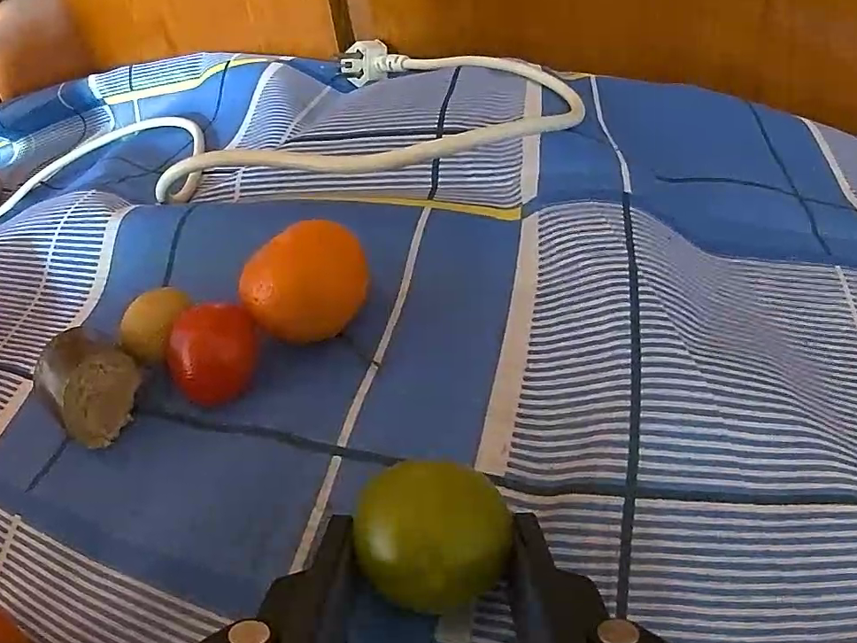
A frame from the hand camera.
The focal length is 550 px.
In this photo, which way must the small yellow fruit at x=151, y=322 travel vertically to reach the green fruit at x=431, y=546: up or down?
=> Down.
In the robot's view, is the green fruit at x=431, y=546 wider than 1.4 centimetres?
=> Yes.
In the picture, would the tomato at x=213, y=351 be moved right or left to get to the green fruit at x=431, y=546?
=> Right.
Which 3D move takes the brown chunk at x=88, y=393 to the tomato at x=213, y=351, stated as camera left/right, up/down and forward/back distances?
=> Right 3.8 centimetres, up 1.2 centimetres, forward 1.0 centimetres.
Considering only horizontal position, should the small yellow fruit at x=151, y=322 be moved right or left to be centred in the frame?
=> Right.
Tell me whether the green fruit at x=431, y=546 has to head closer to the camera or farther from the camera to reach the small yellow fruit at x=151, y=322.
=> Farther.
